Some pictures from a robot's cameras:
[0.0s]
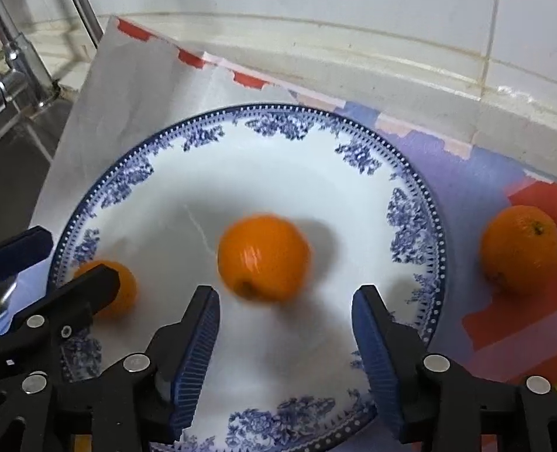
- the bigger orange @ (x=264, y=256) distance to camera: 15 centimeters.
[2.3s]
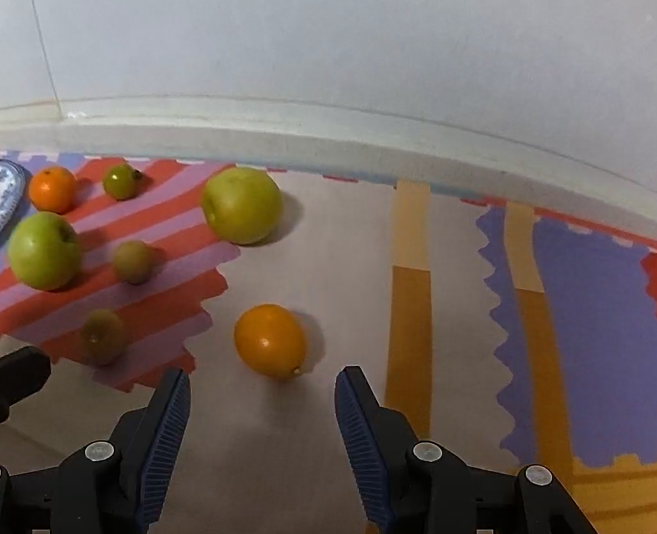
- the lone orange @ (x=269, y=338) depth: 18 centimeters.
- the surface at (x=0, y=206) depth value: 25 centimeters.
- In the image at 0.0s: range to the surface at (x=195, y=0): 25 centimeters.
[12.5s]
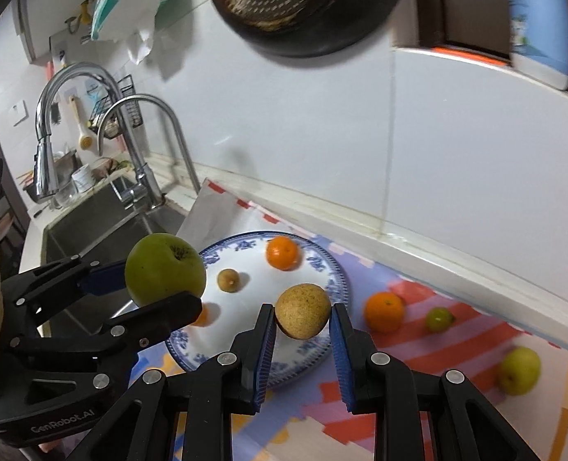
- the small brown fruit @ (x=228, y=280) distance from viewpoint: 29 centimeters.
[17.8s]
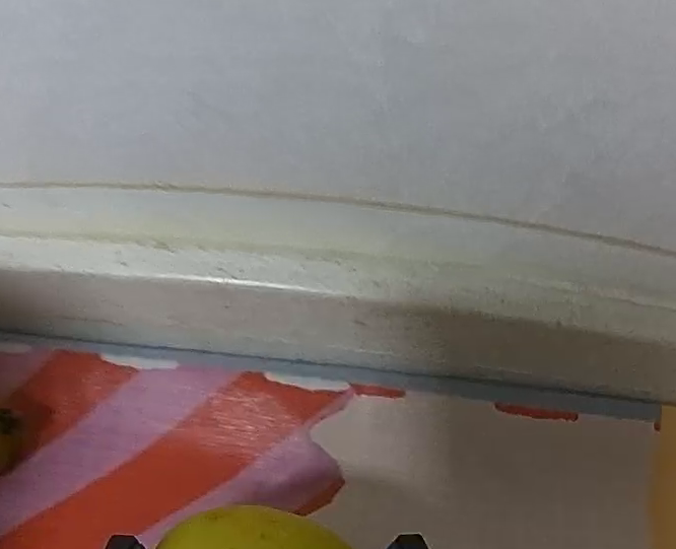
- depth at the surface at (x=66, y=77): 14 centimeters.
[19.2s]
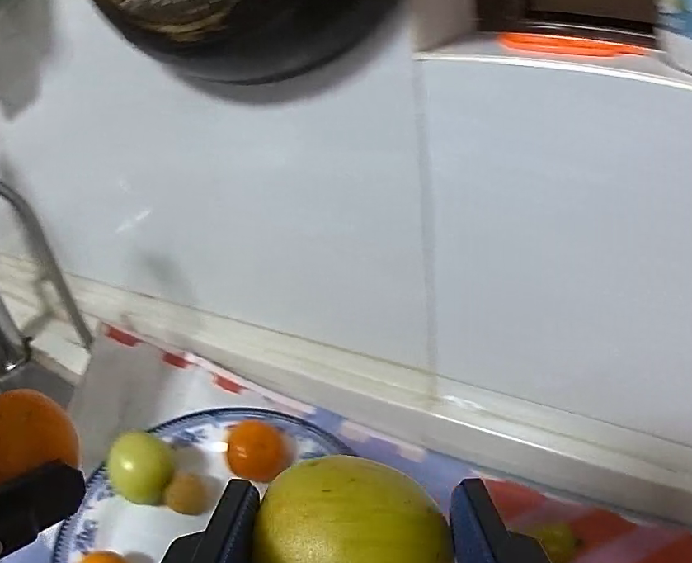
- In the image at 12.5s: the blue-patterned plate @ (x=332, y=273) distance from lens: 29 centimeters.
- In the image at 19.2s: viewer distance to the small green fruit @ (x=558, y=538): 23 centimeters.
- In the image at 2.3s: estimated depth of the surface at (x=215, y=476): 15 centimeters.
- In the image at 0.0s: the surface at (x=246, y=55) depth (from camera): 25 centimeters.
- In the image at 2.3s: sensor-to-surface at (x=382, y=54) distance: 24 centimeters.
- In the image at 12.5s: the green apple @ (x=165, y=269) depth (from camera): 13 centimeters.
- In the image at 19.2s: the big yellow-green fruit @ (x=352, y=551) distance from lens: 9 centimeters.
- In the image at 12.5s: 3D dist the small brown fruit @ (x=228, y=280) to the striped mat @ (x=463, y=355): 28 centimeters.
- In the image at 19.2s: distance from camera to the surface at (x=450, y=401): 31 centimeters.
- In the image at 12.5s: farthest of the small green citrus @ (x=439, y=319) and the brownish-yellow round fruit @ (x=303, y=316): The small green citrus.
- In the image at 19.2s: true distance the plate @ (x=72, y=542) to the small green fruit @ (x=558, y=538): 31 centimeters.
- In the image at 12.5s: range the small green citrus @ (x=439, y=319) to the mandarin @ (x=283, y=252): 19 centimeters.
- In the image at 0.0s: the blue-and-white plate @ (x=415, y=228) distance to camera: 17 centimeters.
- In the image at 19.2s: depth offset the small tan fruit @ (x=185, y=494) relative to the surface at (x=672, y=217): 11 centimeters.
